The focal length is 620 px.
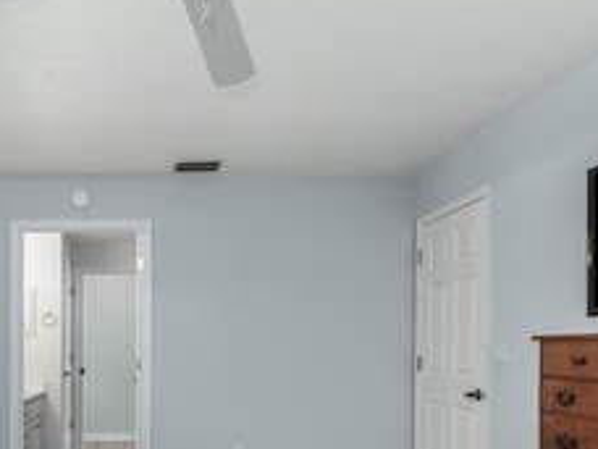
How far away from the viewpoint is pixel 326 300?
455 cm

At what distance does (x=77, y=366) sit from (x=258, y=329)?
2.97 m

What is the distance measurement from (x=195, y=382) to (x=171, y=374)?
180 mm

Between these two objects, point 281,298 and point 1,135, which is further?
point 281,298

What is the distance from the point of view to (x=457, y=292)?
13.3 ft

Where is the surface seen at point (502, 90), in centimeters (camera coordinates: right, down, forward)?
(89, -59, 333)

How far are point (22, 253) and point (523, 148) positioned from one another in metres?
3.17

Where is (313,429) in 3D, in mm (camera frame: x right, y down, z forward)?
(65, 1484, 4371)

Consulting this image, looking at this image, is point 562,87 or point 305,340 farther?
point 305,340

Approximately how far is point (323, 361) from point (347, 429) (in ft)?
1.69

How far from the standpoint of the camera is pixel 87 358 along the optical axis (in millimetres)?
7595

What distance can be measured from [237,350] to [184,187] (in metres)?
1.22

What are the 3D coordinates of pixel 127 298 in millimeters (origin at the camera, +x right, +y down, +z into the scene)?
(-2327, 989, 7832)

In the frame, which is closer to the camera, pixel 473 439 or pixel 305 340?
pixel 473 439

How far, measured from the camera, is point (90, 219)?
4.22m

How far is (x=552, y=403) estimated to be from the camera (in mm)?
2247

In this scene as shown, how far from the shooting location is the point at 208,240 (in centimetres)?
441

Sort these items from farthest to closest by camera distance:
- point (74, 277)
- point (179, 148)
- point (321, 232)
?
1. point (74, 277)
2. point (321, 232)
3. point (179, 148)

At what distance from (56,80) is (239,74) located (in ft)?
3.70

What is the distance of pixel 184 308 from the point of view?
4.30 m

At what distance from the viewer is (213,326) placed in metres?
4.33

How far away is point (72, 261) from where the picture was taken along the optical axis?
21.4ft

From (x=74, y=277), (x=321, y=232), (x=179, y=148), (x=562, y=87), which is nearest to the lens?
(x=562, y=87)
